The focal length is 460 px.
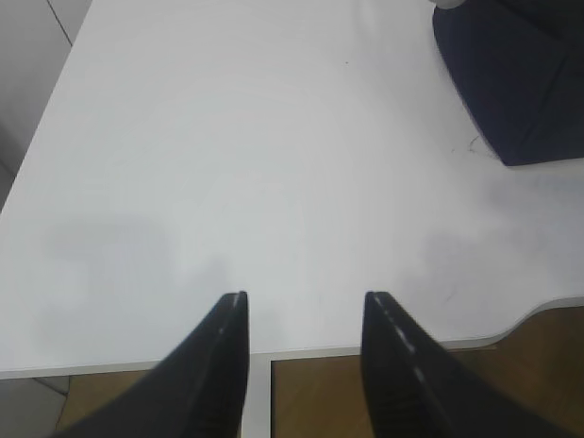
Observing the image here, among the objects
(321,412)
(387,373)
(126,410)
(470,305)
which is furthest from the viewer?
(321,412)

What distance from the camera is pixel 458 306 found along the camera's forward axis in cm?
34.1

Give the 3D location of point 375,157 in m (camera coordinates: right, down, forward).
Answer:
(0.079, -0.058, 0.432)

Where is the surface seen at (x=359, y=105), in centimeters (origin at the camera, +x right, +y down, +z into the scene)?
(7.0, -11.8, 47.7)

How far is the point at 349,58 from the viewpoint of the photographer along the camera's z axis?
1.715 ft

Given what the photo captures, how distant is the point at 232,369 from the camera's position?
9.9cm

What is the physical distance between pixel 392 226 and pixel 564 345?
0.995 metres

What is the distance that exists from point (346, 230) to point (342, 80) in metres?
0.197

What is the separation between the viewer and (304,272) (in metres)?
0.370

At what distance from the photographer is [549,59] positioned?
1.007ft

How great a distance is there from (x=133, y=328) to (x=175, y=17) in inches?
17.15

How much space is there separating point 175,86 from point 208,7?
0.162 meters

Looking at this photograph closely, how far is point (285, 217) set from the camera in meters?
0.403

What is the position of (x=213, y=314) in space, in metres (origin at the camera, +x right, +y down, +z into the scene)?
(-0.017, 0.021, 0.103)

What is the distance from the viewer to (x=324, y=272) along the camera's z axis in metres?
0.368

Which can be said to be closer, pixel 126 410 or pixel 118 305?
pixel 126 410

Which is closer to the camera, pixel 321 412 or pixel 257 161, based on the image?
pixel 257 161

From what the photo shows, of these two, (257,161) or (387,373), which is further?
(257,161)

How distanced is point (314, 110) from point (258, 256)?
17.9cm

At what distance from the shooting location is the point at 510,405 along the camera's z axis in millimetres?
72

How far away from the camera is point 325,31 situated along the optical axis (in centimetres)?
55.8

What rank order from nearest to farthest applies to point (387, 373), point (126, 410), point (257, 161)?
point (126, 410) → point (387, 373) → point (257, 161)

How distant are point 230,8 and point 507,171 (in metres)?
0.415
